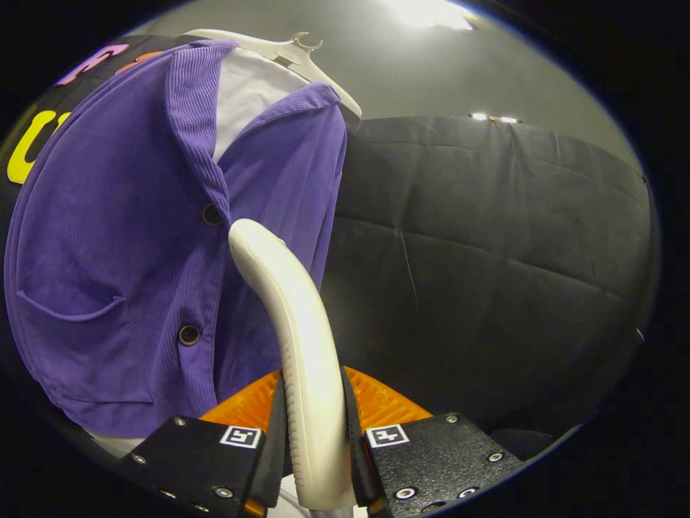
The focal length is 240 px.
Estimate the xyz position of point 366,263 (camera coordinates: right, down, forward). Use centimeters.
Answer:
(7.0, 1.6, 74.0)

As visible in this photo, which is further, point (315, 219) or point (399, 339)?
point (399, 339)

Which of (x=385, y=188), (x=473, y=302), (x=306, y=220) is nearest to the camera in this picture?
(x=306, y=220)

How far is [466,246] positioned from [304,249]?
1.605 ft

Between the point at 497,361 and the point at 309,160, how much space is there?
2.112 feet

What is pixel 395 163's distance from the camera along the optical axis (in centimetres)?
76.5

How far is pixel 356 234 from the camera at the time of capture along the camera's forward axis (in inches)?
30.72

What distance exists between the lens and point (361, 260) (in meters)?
0.75

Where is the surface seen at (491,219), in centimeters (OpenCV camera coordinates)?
(40.4, -12.4, 54.5)

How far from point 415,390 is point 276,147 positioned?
709mm

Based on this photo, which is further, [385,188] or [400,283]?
[385,188]

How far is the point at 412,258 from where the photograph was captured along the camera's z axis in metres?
0.66

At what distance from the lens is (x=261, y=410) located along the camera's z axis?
81mm

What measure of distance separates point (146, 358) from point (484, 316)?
0.65 metres

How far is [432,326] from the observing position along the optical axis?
0.58 metres

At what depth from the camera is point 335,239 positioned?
2.698ft

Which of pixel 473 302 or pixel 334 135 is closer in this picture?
pixel 334 135

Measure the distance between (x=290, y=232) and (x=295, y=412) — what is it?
19.3 centimetres

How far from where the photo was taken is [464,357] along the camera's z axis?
51.2cm

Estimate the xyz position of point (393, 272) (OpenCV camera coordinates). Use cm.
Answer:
(14.4, 4.4, 68.6)

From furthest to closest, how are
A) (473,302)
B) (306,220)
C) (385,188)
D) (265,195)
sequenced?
(385,188) > (473,302) > (306,220) > (265,195)

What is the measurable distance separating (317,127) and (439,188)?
0.54 meters

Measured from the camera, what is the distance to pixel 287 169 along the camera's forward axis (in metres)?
0.21
